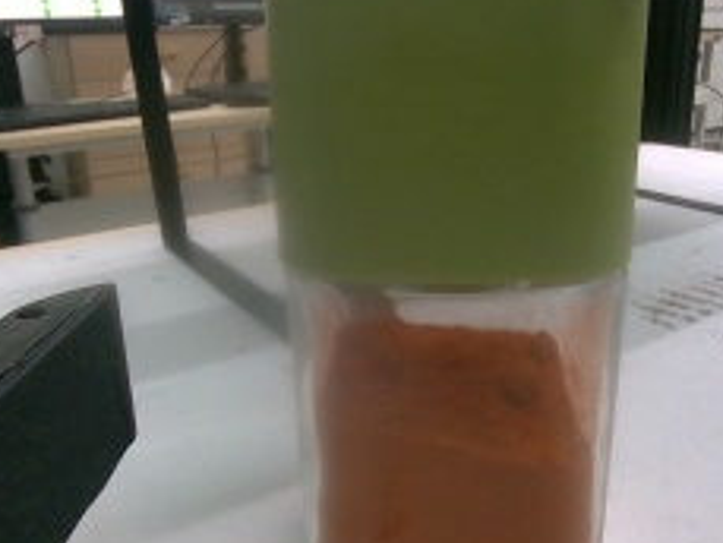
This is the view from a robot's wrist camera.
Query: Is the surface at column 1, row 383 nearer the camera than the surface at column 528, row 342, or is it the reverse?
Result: the surface at column 1, row 383
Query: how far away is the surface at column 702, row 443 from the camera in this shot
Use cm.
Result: 19.0 cm
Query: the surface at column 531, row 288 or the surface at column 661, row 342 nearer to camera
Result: the surface at column 531, row 288
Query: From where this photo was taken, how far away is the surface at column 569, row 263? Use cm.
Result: 10.5 cm
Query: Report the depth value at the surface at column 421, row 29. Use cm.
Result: 9.5 cm
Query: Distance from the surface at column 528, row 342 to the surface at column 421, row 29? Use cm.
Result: 5.2 cm
